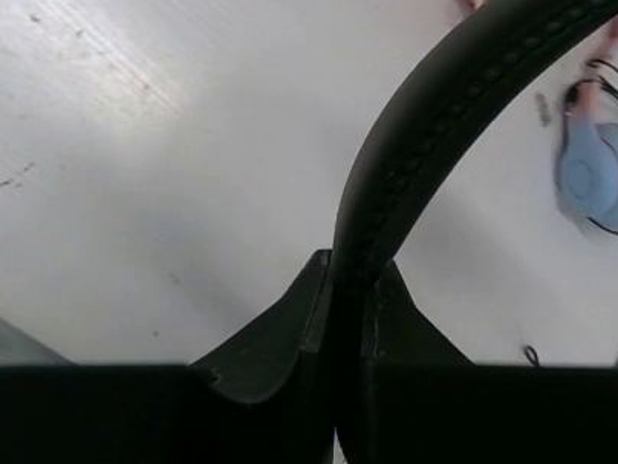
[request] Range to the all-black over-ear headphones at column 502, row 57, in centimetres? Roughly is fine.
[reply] around 9 cm
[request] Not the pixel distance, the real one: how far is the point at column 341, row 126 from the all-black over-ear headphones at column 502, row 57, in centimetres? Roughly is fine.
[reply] around 37 cm
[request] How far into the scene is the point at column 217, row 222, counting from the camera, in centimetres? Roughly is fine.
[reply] around 44 cm
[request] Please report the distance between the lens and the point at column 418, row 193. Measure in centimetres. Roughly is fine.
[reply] around 10 cm
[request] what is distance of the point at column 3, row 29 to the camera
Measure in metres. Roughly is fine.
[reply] around 0.38 m
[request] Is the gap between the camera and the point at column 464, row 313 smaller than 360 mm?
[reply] nope
